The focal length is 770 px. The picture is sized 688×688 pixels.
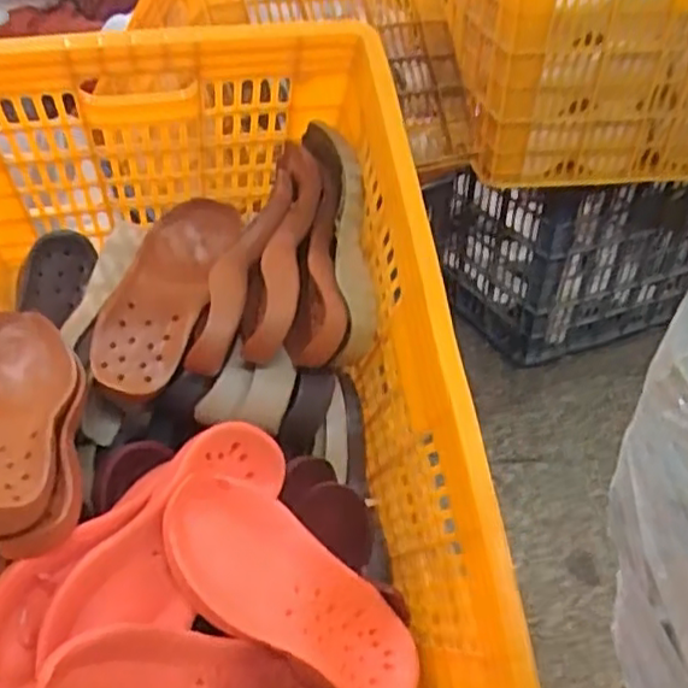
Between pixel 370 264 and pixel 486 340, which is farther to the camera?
pixel 486 340

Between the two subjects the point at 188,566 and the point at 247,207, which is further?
the point at 247,207

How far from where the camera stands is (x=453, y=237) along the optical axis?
1.786 m

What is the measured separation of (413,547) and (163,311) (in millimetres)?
365

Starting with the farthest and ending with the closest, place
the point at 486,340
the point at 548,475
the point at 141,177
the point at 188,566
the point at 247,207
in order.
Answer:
1. the point at 486,340
2. the point at 548,475
3. the point at 247,207
4. the point at 141,177
5. the point at 188,566

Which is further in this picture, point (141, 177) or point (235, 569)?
point (141, 177)

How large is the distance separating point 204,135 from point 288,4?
1.153 ft

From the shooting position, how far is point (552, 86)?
125.5 cm

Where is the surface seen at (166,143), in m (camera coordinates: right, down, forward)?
(-0.195, -0.220, 0.847)

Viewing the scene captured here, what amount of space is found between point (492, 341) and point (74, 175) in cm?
111.8

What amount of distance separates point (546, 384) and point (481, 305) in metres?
0.253

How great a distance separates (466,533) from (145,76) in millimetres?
524

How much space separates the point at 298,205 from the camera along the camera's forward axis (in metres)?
0.806

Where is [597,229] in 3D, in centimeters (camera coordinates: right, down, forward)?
(49.1, -22.2, 153.8)

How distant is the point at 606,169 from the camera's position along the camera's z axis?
136.9 centimetres

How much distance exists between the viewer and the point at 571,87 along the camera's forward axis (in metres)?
1.272

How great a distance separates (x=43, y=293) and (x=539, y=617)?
35.51 inches

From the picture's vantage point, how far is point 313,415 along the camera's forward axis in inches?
32.57

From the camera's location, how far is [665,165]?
1399mm

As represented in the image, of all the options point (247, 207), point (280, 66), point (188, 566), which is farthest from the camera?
point (247, 207)

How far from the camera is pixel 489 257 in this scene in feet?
5.698

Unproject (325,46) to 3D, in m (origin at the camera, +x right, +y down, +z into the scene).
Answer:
(-0.018, -0.280, 0.737)

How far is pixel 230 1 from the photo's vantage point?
1129 mm
